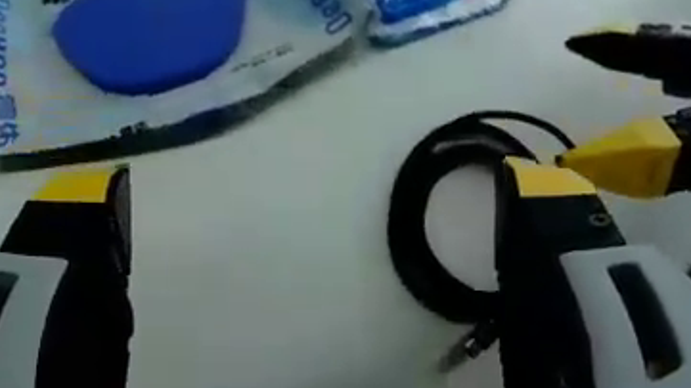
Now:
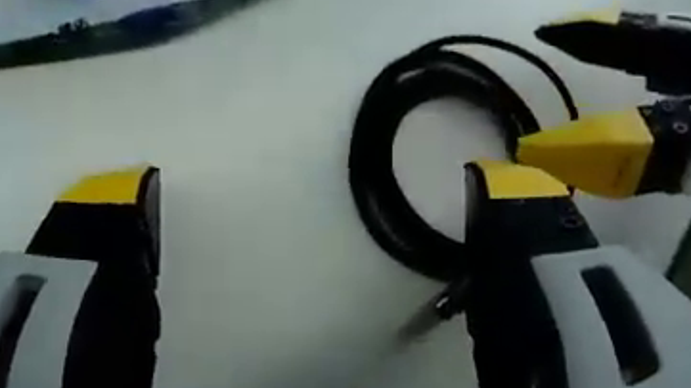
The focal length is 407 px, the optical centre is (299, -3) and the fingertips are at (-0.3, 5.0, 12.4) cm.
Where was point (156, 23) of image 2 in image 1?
[209, 121]
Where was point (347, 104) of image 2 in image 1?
[384, 177]
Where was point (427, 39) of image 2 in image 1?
[458, 114]
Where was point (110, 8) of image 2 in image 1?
[165, 110]
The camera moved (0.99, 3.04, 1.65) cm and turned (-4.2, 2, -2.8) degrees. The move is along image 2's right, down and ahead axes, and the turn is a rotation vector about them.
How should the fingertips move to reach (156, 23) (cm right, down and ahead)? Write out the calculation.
Same point in image 1: (209, 121)
Lens distortion: too large to triangulate
Estimated depth ≈ 16.2 cm
Right of the camera ≈ -6.0 cm
Down from the camera ≈ 1.1 cm
Offset = (right, down, depth) − fingertips = (-6.0, 1.1, 16.2) − (-0.3, 5.0, 12.4) = (-5.7, -3.9, 3.8) cm
Is that point where the fingertips would close? no
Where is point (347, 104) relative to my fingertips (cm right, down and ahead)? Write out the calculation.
Same point in image 1: (384, 177)
Lens distortion: too large to triangulate
Estimated depth ≈ 16.7 cm
Right of the camera = (x − centre x) × depth ÷ focal length = (347 − 299) × 16.7 ÷ 407 = 2.0 cm
Down from the camera = (y − centre y) × depth ÷ focal length = (104 − (-3)) × 16.7 ÷ 407 = 4.4 cm
Offset = (right, down, depth) − fingertips = (2.0, 4.4, 16.7) − (-0.3, 5.0, 12.4) = (2.3, -0.6, 4.3) cm
Is that point where the fingertips would close? no
